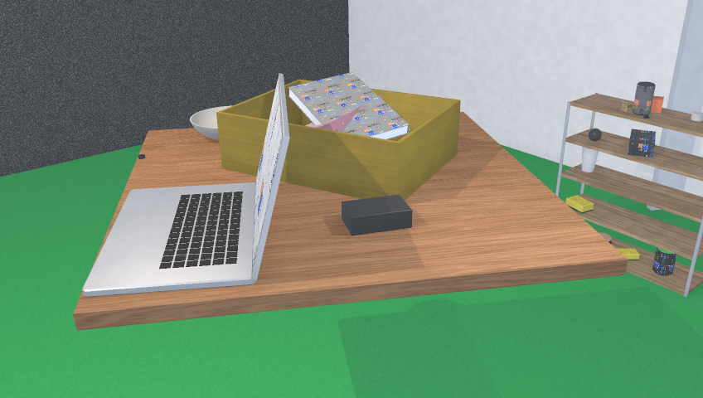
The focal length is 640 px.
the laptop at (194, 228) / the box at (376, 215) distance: 0.30 metres
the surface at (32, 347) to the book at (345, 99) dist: 1.68 metres
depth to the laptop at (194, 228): 1.04 metres
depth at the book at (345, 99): 1.29 metres
